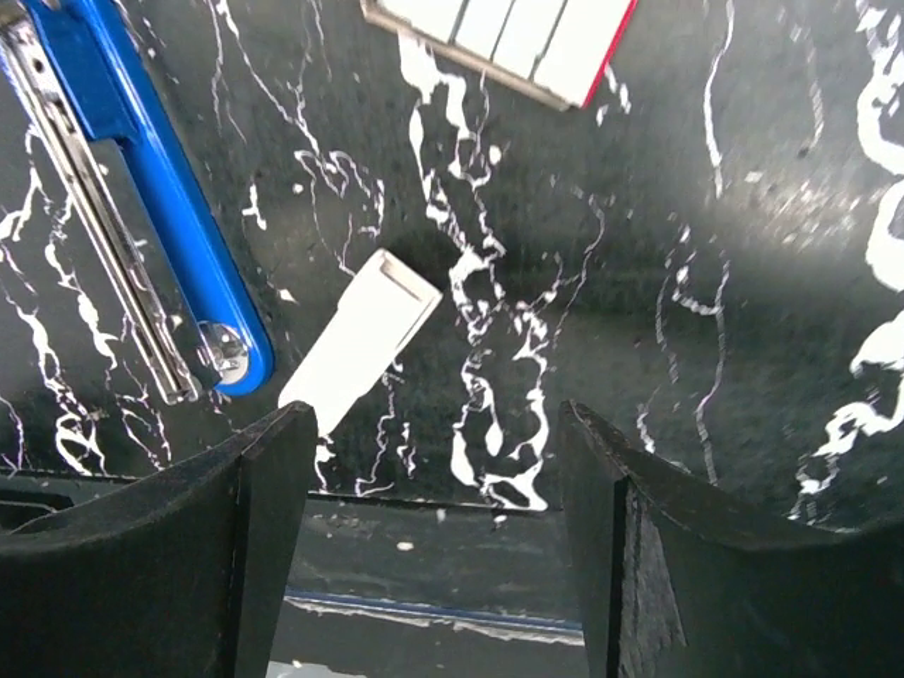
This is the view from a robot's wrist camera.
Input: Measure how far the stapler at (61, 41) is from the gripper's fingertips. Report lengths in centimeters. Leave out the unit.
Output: 16.8
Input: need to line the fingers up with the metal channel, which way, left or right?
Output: left
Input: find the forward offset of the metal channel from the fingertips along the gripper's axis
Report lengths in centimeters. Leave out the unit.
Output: 11.2
